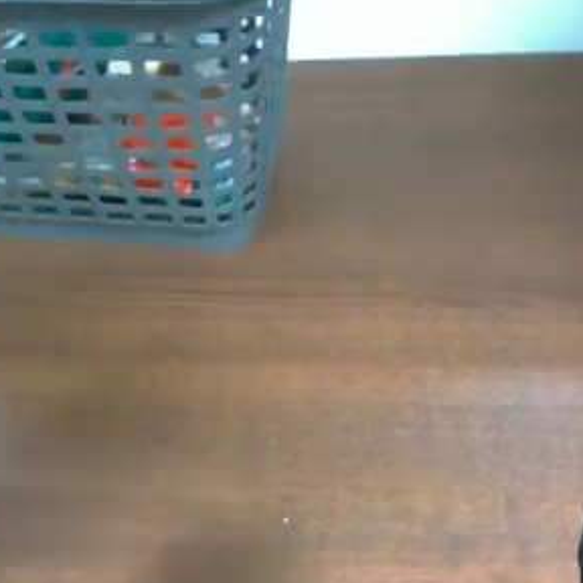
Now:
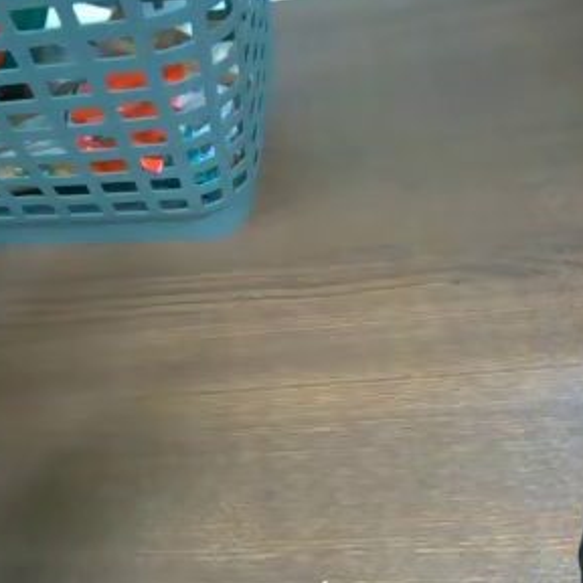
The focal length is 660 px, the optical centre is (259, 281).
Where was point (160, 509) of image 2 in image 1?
[160, 455]
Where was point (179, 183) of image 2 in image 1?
[201, 203]
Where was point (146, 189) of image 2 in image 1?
[174, 205]
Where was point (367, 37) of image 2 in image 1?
[366, 100]
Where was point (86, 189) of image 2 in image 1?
[125, 200]
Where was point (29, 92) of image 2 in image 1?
[96, 120]
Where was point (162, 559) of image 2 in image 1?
[159, 493]
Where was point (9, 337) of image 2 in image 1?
[45, 313]
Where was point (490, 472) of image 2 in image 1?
[422, 451]
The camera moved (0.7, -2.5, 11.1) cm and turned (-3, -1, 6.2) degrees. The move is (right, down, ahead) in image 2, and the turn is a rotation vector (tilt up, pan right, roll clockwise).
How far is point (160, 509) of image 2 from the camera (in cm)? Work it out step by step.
Same point in image 1: (160, 455)
Lens distortion: small
Without the rotation = (160, 455) rotated by (3, 1, -6.2) degrees = (190, 427)
Shift in y = 427 - 509 = -82 px
Pixels from centre = 427 - 281 = 146 px
Depth = (focal length * move down - pixels from centre * move ahead) / shift = (660 * (-2.5) - 146 * 11.1) / (-82) = (-1650 - 1620.6) / (-82) = -3270.6 / (-82) = 39.9 cm
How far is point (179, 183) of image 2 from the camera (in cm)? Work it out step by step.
Same point in image 1: (201, 203)
Lens distortion: small
Without the rotation = (201, 203) rotated by (3, 1, -6.2) degrees = (202, 174)
Shift in x = 202 - 179 = 23 px
Pixels from centre = 202 - 259 = -57 px
Depth = (focal length * move right - pixels from centre * move ahead) / shift = (660 * 0.7 - (-57) * 11.1) / 23 = (462 - (-632.7)) / 23 = 1094.7 / 23 = 47.6 cm
